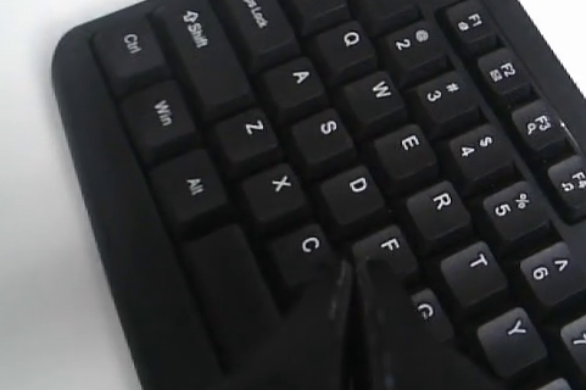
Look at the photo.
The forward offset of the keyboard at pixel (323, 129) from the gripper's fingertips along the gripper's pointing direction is 62 millimeters.
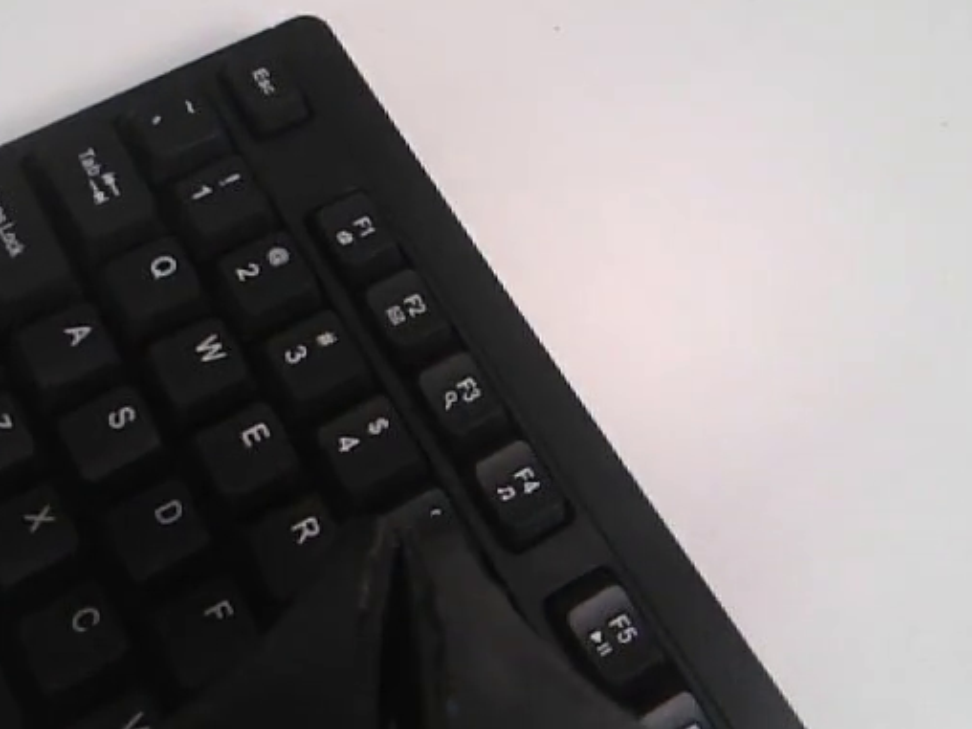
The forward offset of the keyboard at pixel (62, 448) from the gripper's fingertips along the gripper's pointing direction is 48 millimeters.
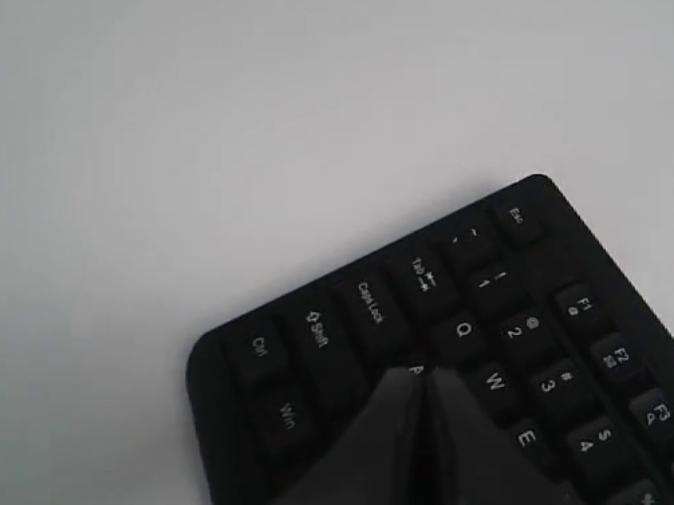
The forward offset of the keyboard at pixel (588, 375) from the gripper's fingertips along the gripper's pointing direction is 71 millimeters.
